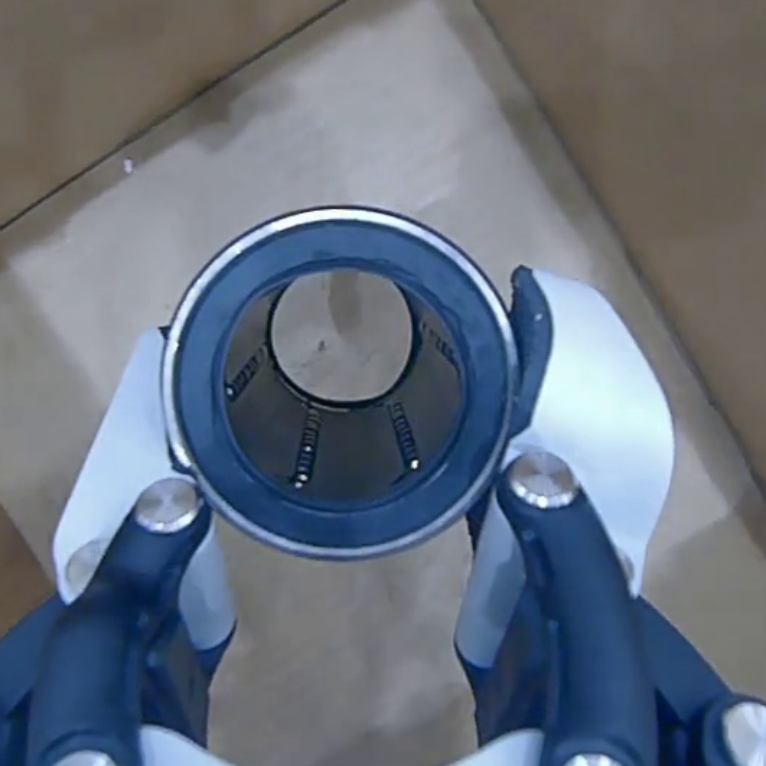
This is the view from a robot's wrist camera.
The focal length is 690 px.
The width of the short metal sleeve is 0.05 m.
